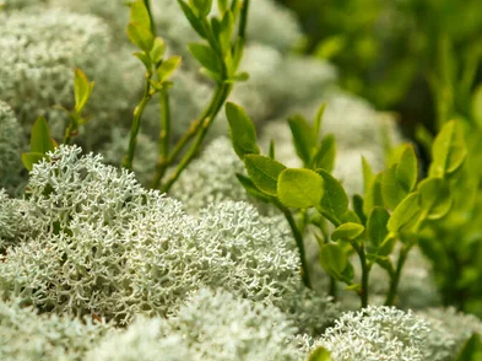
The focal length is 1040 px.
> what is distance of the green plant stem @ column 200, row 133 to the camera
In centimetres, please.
Approximately 37.7 centimetres
